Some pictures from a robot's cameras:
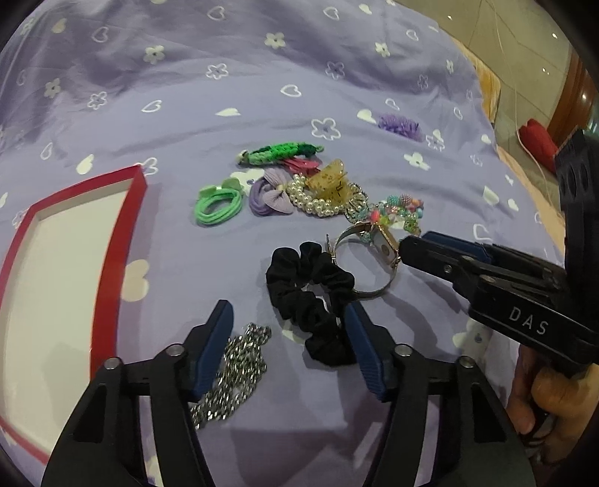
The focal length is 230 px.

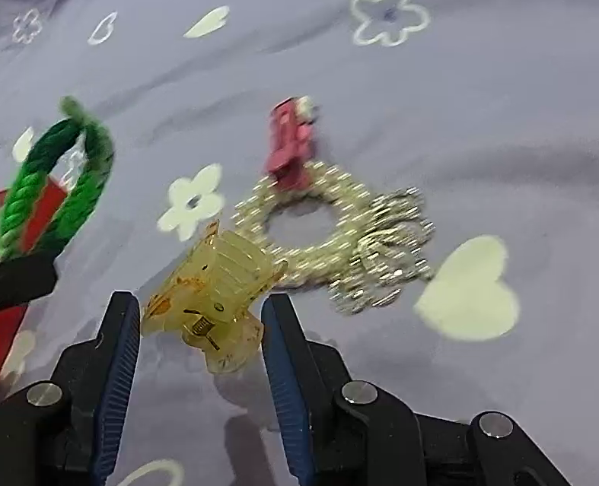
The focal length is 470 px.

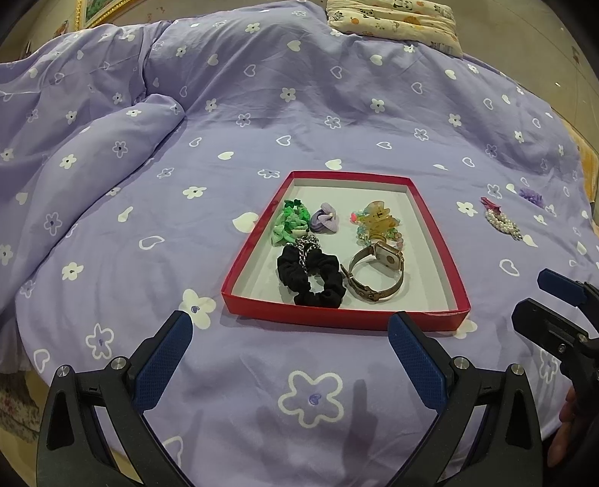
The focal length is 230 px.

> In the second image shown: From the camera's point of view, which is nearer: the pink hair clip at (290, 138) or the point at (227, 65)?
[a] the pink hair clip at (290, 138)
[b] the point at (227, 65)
[a]
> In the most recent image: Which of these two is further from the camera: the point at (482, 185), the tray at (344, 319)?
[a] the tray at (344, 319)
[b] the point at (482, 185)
[b]
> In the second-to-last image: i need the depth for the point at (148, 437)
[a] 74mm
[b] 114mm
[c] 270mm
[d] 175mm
[d]
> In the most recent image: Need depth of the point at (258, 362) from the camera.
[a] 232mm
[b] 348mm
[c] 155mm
[c]
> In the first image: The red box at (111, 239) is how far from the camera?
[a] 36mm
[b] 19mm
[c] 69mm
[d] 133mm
[d]
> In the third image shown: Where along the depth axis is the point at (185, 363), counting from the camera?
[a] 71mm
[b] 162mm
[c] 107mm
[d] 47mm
[b]
